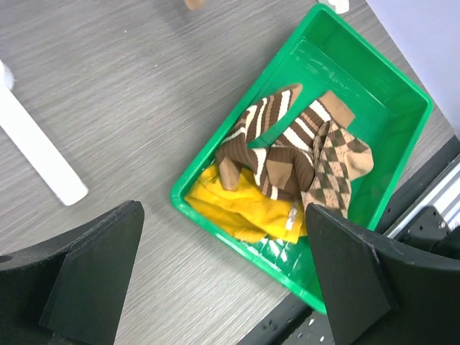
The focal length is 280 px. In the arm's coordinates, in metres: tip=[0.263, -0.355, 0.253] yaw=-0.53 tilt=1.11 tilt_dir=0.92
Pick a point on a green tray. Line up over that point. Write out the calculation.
Green tray: pixel (325, 57)
Where the gripper would land: (181, 225)
Gap right in the picture ≈ 0.226 m
Gap up in the picture ≈ 0.282 m
Picture right, in the arm's axes = (cos(yaw), sin(yaw)) = (cos(-0.53), sin(-0.53)) = (0.863, -0.506)
Picture up, in the arm's axes = (-sin(yaw), cos(yaw)) = (0.506, 0.863)
Move = gap right × picture right + gap up × picture up = 0.226 × (0.863, -0.506) + 0.282 × (0.506, 0.863) = (0.338, 0.129) m
Goal = tip + move = (0.263, -0.355) + (0.338, 0.129) = (0.601, -0.226) m
Length of the move = √(0.338² + 0.129²) = 0.362 m
Lined up before the move (within 0.02 m)? 0.362 ≥ 0.02, so no
